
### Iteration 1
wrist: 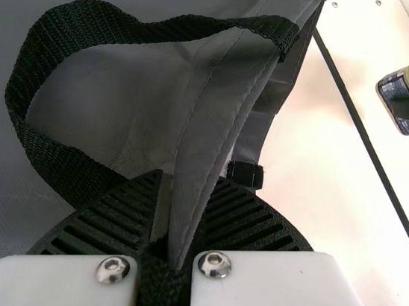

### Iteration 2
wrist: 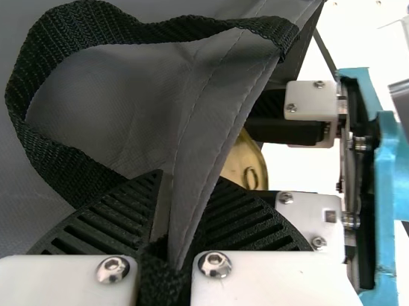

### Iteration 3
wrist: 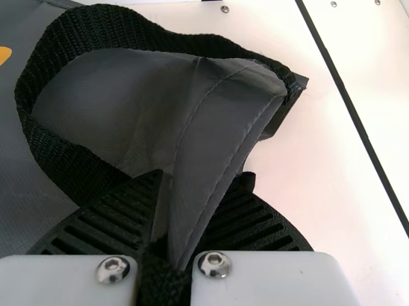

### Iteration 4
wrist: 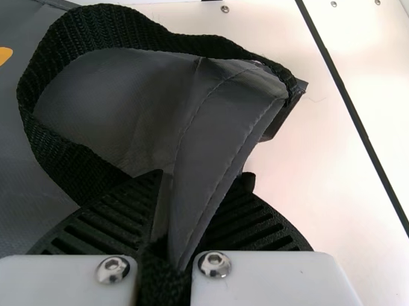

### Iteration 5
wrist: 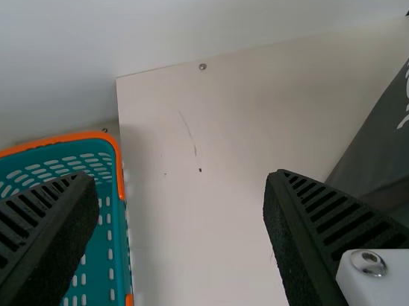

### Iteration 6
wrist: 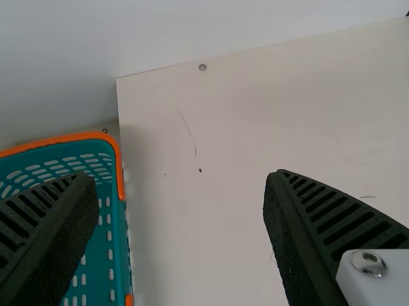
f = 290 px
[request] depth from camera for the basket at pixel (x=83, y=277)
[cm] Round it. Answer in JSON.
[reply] {"answer_cm": 56}
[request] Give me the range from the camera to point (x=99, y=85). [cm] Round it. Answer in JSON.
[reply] {"answer_cm": 58}
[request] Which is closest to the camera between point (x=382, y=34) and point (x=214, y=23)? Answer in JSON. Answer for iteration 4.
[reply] {"answer": "point (x=214, y=23)"}
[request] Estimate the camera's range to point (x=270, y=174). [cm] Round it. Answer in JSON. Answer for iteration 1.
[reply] {"answer_cm": 40}
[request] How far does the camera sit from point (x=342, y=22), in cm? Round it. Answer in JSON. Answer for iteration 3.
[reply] {"answer_cm": 55}
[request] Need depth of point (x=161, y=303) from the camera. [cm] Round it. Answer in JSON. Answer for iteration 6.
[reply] {"answer_cm": 41}
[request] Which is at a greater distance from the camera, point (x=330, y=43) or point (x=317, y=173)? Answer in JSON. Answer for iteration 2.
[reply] {"answer": "point (x=330, y=43)"}
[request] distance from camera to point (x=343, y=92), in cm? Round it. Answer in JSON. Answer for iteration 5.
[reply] {"answer_cm": 51}
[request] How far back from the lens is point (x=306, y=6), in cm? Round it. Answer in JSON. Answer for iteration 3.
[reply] {"answer_cm": 53}
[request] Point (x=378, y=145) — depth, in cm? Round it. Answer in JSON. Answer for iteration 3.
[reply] {"answer_cm": 49}
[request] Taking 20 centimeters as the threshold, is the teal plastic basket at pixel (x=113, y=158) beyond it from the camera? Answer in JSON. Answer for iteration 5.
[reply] {"answer": true}
